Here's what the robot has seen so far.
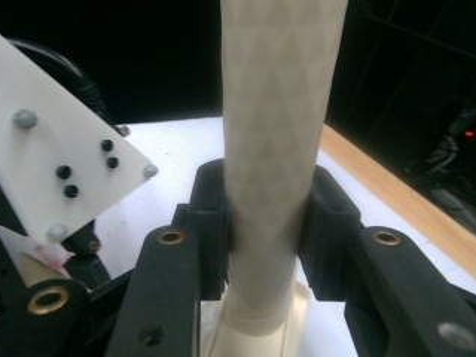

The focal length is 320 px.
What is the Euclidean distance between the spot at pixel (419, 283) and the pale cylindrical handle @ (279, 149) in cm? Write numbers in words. Four centimetres
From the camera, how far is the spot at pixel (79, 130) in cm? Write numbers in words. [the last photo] Eleven centimetres
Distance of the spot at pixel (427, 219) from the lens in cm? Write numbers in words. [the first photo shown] Thirty-nine centimetres
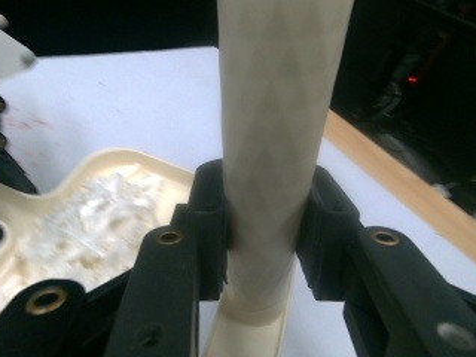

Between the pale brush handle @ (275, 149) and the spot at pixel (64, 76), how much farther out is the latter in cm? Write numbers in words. Twenty-eight centimetres
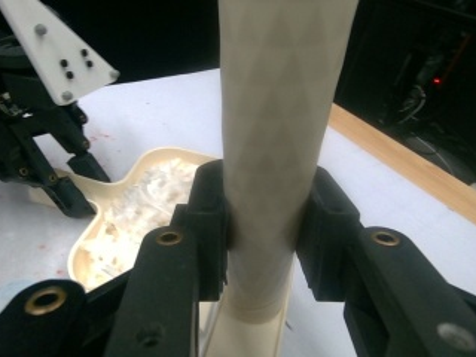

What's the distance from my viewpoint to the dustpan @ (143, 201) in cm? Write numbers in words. Twenty-seven centimetres
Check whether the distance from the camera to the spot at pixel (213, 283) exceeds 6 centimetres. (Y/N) Y
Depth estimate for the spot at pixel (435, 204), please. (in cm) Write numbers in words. Thirty-five centimetres
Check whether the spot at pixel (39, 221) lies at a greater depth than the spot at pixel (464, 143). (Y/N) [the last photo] N
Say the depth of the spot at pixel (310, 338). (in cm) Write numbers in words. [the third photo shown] Twenty-two centimetres
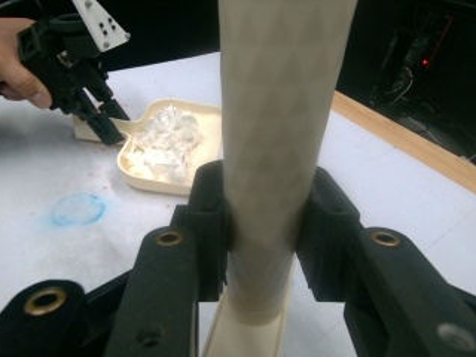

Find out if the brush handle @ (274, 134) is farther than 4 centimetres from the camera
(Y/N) Y
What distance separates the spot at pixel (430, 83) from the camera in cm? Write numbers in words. One hundred eighty-four centimetres
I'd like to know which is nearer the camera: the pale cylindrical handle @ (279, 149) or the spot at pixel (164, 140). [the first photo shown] The pale cylindrical handle @ (279, 149)
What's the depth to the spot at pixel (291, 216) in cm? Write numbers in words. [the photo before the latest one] Eight centimetres
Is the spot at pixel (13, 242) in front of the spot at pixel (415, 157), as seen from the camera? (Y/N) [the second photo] Y
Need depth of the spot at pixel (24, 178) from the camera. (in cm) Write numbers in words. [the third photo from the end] Twenty-one centimetres
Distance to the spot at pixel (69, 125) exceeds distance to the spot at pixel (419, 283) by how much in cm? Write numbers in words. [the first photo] Four centimetres
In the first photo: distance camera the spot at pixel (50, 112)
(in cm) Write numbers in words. Ten centimetres
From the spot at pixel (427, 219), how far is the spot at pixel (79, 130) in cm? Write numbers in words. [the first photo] Forty centimetres
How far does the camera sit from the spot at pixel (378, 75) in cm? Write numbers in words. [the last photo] One hundred sixty-one centimetres
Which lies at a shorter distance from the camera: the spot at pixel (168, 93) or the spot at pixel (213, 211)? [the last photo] The spot at pixel (213, 211)
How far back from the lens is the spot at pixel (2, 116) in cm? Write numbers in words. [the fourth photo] Forty-two centimetres
